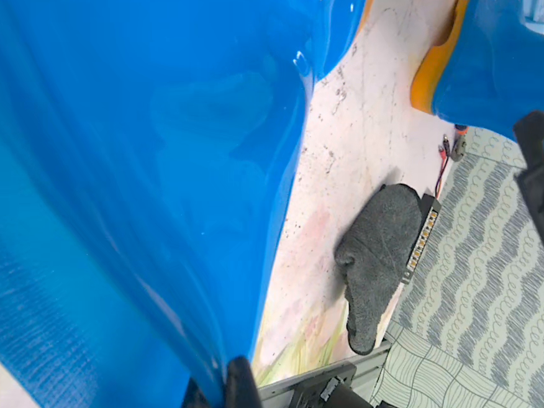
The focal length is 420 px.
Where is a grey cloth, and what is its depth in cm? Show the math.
Position in the image: (376, 245)
Opposite edges: (347, 315), (401, 183)
Apparent size = √((401 − 347)² + (315 − 183)²) = 143 px
Physical size ≈ 16.5 cm
Depth = focal length × physical size ÷ apparent size = 420 × 16.5 ÷ 143 = 48.5 cm
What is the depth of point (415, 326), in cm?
81.8
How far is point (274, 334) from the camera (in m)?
0.440
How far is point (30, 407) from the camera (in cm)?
23.8
